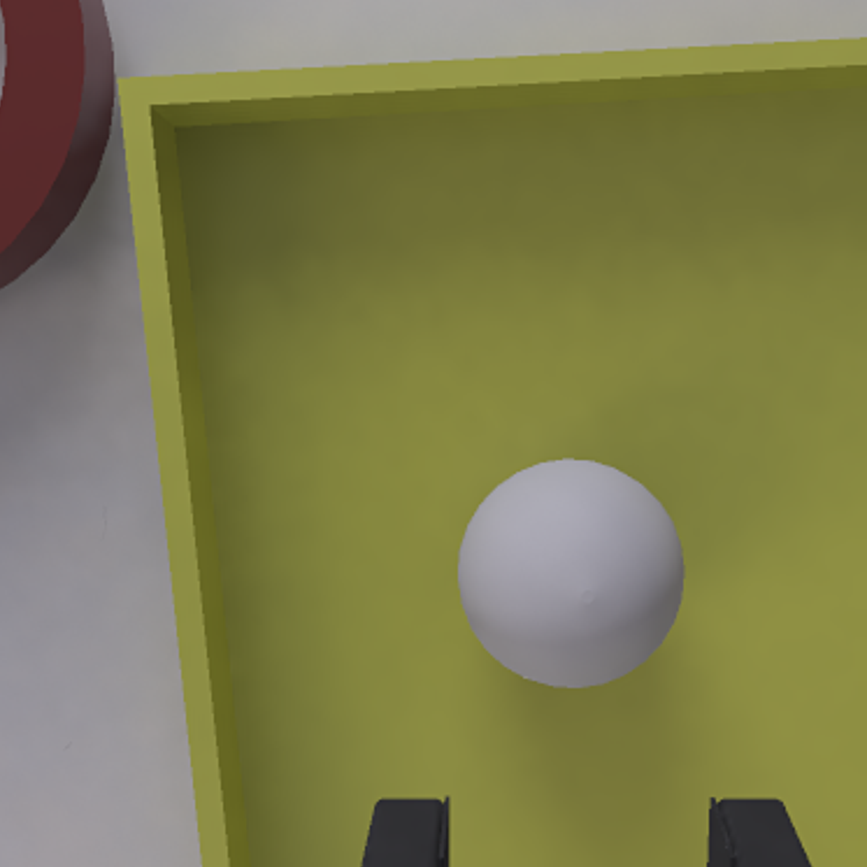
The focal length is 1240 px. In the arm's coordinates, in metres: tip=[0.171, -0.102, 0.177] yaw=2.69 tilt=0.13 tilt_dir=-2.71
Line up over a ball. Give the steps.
Ball: at (570, 572)
Spot straight below the gripper: (522, 676)
Error right in the image: about 0.006 m
Error up in the image: about 0.024 m
Image right, in the arm's axes = (cos(yaw), sin(yaw)) = (cos(2.69), sin(2.69)) = (-0.900, 0.436)
Image up, in the arm's axes = (-sin(yaw), cos(yaw)) = (-0.436, -0.900)
Move = error right * image right + error up * image up = 0.006 * (-0.900, 0.436) + 0.024 * (-0.436, -0.900) = (-0.016, -0.019) m
Goal = tip + move = (0.171, -0.102) + (-0.016, -0.019) = (0.155, -0.121) m
Distance to move = sqrt((-0.016)^2 + (-0.019)^2) = 0.025 m
Lined up already (within 0.02 m)? 0.025 >= 0.02, so no
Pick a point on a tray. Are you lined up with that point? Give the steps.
Tray: at (714, 347)
Spot straight below the gripper: (522, 676)
Error right in the image: about 0.043 m
Error up in the image: about 0.064 m
Image right, in the arm's axes = (cos(yaw), sin(yaw)) = (cos(2.69), sin(2.69)) = (-0.900, 0.436)
Image up, in the arm's axes = (-sin(yaw), cos(yaw)) = (-0.436, -0.900)
Move = error right * image right + error up * image up = 0.043 * (-0.900, 0.436) + 0.064 * (-0.436, -0.900) = (-0.067, -0.039) m
Goal = tip + move = (0.171, -0.102) + (-0.067, -0.039) = (0.104, -0.141) m
Distance to move = sqrt((-0.067)^2 + (-0.039)^2) = 0.078 m
Lined up (within 0.02 m)? 0.078 >= 0.02, so no
